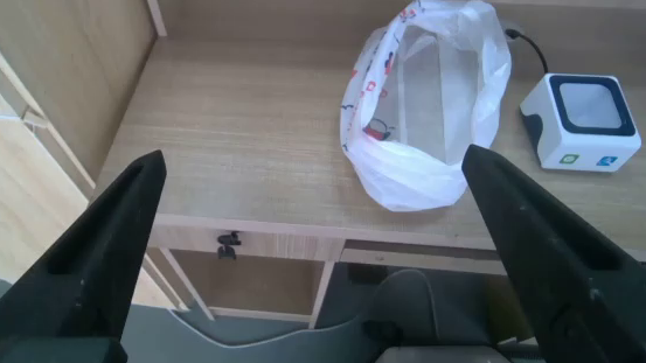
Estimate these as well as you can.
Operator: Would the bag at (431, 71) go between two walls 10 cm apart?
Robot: Nope
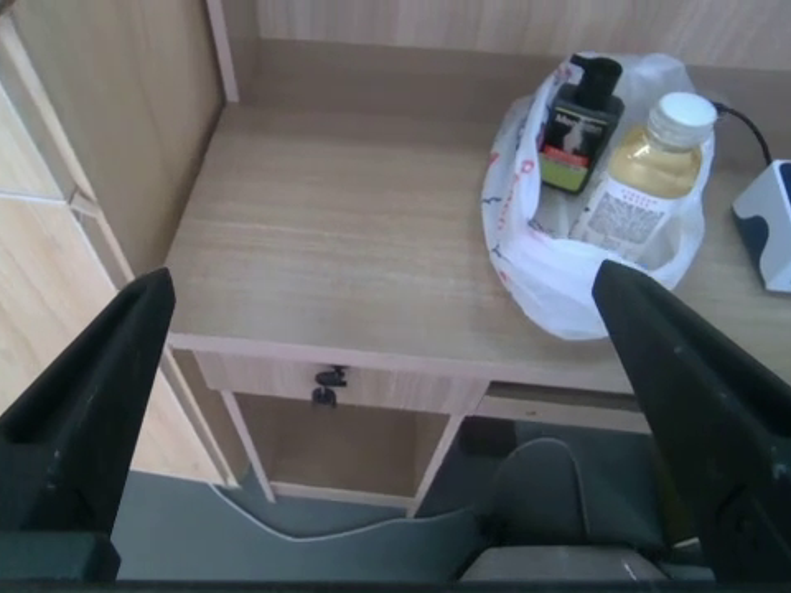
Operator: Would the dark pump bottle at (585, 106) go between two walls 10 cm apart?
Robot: Yep
